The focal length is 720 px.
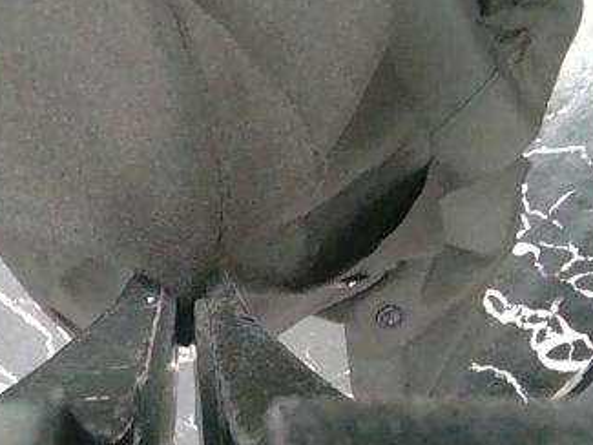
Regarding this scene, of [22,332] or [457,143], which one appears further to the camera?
[22,332]

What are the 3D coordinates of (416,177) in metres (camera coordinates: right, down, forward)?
(0.047, -0.018, 0.290)

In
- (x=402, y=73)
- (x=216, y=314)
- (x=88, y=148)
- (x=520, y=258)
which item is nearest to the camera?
(x=216, y=314)

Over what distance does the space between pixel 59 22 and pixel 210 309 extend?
71mm

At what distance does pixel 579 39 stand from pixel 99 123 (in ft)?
0.936

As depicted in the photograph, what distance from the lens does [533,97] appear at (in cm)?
29.9

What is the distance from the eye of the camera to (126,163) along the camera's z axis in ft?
0.447

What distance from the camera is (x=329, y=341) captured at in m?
0.434

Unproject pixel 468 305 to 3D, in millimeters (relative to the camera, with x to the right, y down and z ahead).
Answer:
(90, 44, 401)

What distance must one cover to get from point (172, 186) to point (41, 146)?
0.029m

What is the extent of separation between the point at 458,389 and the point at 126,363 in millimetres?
384

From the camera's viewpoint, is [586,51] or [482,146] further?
[586,51]

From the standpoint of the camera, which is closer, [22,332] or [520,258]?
[520,258]

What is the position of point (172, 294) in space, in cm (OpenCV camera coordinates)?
(-2.0, 1.2, 11.7)

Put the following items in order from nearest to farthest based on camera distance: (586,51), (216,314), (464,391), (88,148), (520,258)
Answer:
(216,314) < (88,148) < (586,51) < (520,258) < (464,391)

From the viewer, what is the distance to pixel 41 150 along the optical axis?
0.139m

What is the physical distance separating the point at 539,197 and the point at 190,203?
0.292m

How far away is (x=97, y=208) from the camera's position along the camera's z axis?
0.450 feet

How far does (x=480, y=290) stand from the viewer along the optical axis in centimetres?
39.9

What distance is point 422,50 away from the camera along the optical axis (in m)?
0.281

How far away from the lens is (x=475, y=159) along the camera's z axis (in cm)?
29.7

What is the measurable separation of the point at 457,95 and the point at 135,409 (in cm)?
24.3

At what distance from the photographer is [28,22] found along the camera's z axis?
0.139 meters
